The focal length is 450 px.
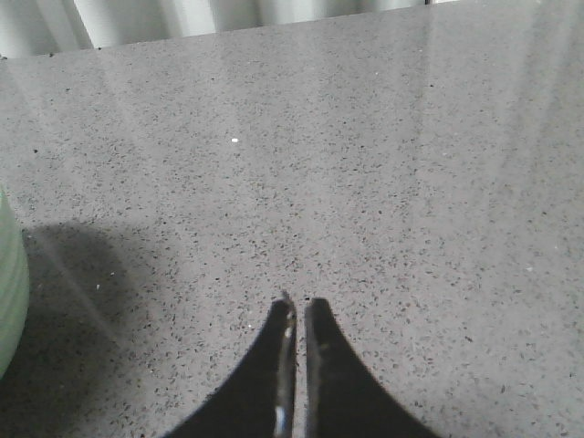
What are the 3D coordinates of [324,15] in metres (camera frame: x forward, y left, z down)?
(0.573, -0.037, -0.248)

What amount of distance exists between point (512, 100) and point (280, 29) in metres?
0.297

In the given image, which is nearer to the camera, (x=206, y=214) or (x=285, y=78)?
(x=206, y=214)

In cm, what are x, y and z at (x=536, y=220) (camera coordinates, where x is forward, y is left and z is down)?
(28.5, -15.2, 0.7)

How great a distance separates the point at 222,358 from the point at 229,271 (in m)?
0.059

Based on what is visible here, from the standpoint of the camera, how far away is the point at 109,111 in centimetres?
45.2

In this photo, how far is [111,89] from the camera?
487 mm

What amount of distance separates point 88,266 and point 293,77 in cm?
27.5

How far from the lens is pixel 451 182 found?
319mm

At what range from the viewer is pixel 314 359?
0.275 ft

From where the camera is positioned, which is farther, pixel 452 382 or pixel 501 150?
pixel 501 150

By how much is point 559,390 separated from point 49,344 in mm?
268

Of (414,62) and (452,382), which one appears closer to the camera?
(452,382)

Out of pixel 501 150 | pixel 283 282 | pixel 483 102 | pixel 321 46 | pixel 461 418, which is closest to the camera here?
pixel 461 418

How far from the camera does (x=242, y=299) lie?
26.6 cm

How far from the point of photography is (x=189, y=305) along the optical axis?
0.878ft

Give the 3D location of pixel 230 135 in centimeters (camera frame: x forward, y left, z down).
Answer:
(39.6, 5.8, -6.6)

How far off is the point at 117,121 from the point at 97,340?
0.814 ft

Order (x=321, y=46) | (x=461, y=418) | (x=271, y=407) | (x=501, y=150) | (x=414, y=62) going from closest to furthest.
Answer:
(x=271, y=407) → (x=461, y=418) → (x=501, y=150) → (x=414, y=62) → (x=321, y=46)

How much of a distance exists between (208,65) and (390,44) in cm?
20.3

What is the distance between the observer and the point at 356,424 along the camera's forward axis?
6.4 cm

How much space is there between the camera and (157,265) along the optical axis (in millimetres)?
294

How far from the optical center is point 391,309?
0.250 metres
